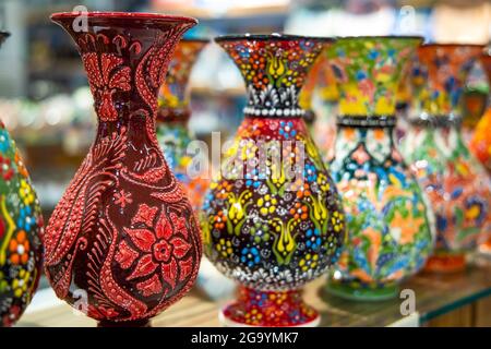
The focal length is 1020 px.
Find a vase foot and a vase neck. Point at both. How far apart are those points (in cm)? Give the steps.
Vase foot: pixel (268, 310), depth ≈ 77.4 cm
Vase neck: pixel (274, 72), depth ≈ 73.2 cm
Gap in the image plane ≈ 17.6 cm
Depth gap = 77.4 − 73.2 = 4.2 cm
Total distance = √(gap in the image plane² + depth gap²) = √(17.6² + 4.2²) = 18.1 cm
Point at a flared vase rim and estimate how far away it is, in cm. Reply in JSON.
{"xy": [126, 16], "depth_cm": 62.2}
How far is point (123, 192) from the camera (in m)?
0.645
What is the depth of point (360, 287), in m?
0.836
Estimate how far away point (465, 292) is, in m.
0.873
